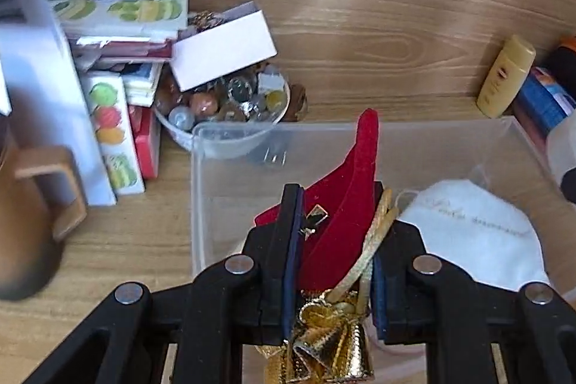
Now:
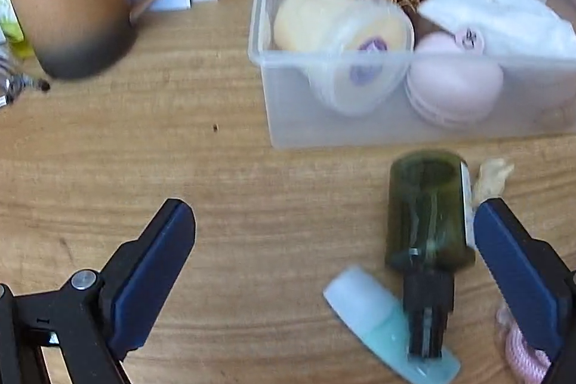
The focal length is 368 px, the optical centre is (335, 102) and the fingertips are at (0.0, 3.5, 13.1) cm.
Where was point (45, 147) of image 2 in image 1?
[1, 375]
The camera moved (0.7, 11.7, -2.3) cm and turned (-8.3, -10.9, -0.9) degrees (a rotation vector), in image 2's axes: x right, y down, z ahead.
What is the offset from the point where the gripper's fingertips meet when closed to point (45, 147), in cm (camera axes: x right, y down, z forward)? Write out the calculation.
Match in image 1: (1, 375)
Lens distortion: too large to triangulate
Estimated depth: about 18.0 cm
Right of the camera: about -18.5 cm
Down from the camera: about 2.9 cm
From the fingertips = (right, down, depth) - fingertips = (-18.5, 2.9, 18.0) - (0.0, 3.5, 13.1) = (-18.5, -0.6, 4.9) cm
Between the fingers? no
